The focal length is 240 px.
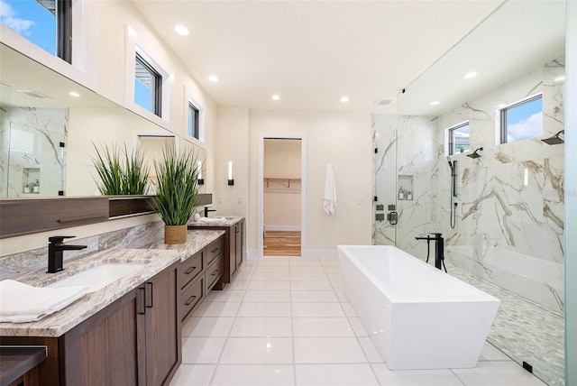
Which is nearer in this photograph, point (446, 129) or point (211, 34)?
point (211, 34)

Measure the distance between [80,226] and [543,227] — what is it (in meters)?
3.53

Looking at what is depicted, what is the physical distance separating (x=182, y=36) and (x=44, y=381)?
2752 mm

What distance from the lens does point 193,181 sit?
7.54ft

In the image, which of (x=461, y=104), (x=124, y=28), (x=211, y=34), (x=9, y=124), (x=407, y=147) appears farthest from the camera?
(x=407, y=147)

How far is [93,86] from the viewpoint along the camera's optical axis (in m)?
1.58

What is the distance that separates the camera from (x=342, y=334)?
211cm

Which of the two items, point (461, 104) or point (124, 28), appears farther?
point (461, 104)

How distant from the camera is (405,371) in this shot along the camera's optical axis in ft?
5.52

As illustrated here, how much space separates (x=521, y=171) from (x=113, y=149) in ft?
11.2

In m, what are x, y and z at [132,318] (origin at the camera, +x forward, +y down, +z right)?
(1.09, 0.58, -0.72)

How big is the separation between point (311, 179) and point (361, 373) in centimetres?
330

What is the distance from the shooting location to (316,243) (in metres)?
4.56

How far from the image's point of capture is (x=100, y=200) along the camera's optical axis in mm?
1580

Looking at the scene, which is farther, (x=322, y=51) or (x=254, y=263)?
(x=254, y=263)

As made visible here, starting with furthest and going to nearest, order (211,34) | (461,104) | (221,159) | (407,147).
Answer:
(221,159), (407,147), (461,104), (211,34)

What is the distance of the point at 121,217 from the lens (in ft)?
6.06

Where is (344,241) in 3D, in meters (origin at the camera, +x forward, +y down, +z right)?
(4.58, 0.93, 1.09)

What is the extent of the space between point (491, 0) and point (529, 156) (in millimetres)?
1340

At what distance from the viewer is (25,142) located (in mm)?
1136

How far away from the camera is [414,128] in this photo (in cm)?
351

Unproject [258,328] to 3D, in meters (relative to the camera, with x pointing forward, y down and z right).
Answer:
(2.16, 1.24, -0.28)

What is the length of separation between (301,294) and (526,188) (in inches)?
96.9
